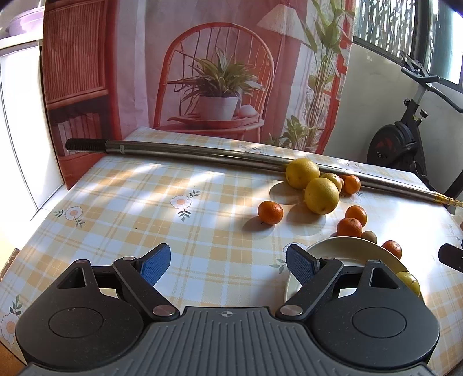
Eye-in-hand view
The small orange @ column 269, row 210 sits 0.27 meters from the camera.
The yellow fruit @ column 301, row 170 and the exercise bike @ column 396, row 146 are 1.13 meters apart.
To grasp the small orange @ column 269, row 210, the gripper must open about 0.03 meters.
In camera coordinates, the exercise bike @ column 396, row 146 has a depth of 0.98 meters.
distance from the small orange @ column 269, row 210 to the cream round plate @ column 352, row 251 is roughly 0.12 meters
